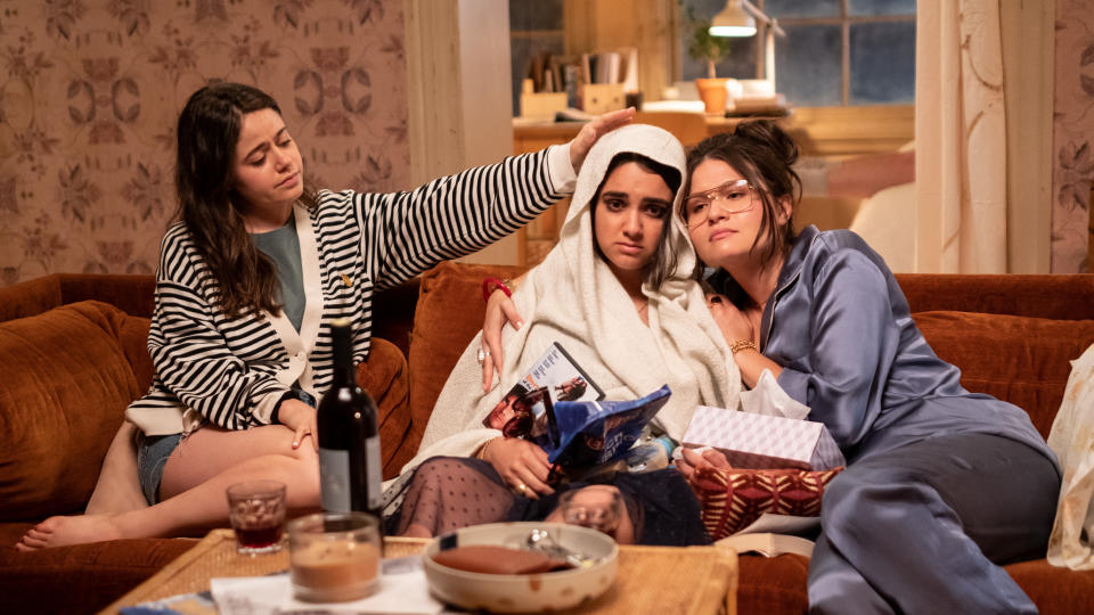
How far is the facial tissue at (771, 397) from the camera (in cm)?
200.8
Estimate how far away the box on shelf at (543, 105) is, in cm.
638.7
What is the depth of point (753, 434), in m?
1.938
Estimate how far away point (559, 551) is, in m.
1.371
